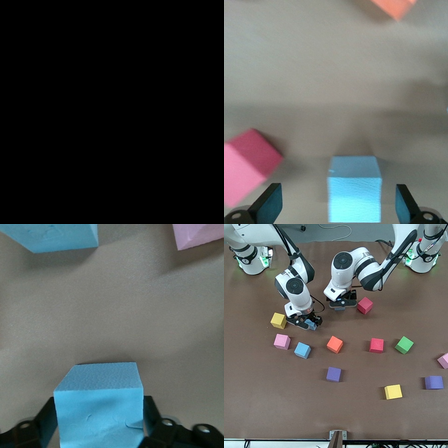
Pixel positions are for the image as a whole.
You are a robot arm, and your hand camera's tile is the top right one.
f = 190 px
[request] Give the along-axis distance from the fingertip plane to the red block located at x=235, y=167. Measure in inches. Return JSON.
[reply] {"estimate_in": 1.9}
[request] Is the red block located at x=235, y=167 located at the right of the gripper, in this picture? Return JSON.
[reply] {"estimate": false}
